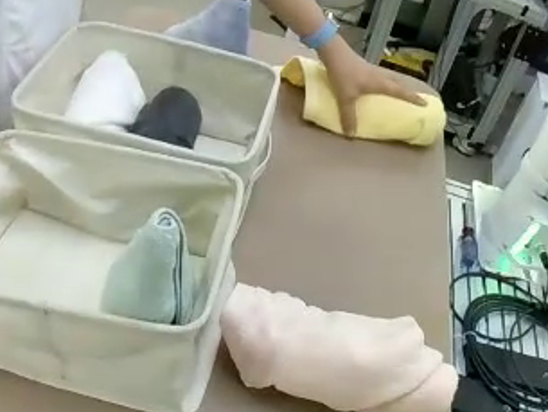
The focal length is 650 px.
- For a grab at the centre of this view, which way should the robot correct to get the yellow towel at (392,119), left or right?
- right
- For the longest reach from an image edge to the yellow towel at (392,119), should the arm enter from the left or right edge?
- left
